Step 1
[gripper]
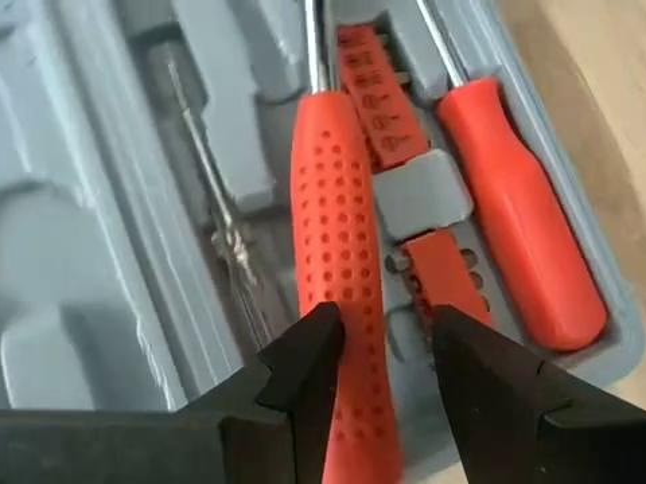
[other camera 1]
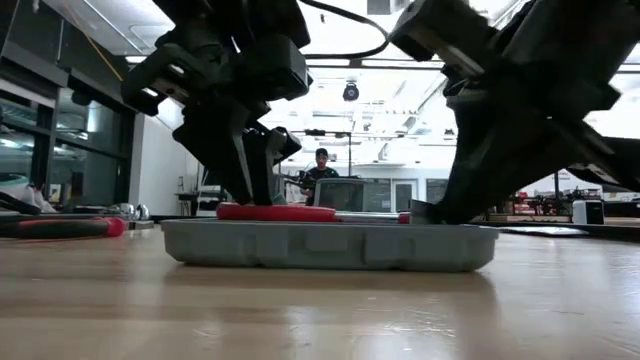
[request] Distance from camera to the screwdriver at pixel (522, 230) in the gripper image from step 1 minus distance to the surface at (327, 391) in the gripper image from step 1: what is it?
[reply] 1.6 inches
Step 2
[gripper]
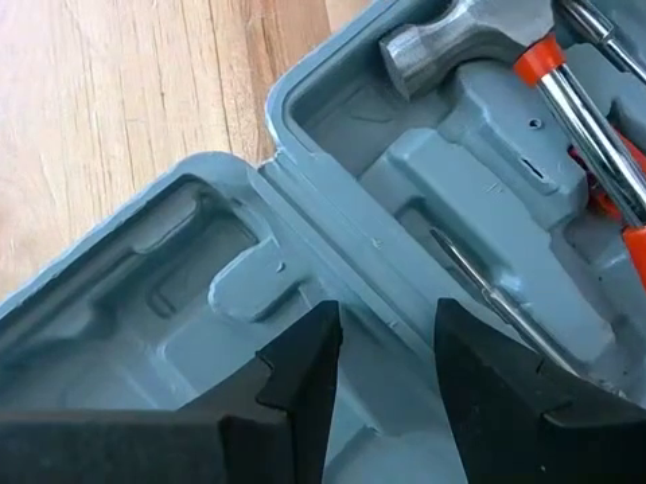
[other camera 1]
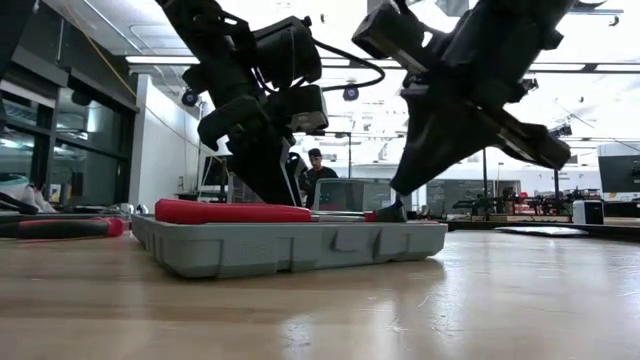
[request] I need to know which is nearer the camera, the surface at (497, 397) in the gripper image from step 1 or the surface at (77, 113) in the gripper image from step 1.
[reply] The surface at (497, 397) in the gripper image from step 1
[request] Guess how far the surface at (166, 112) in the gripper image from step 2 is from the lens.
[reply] 5.0 inches
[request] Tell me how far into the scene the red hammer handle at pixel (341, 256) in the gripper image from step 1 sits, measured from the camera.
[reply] 4.2 inches
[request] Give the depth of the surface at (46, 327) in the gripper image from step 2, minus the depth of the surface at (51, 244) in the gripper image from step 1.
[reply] -1.1 inches
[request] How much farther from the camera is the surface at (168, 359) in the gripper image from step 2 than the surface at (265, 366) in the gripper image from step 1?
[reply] 1.7 inches
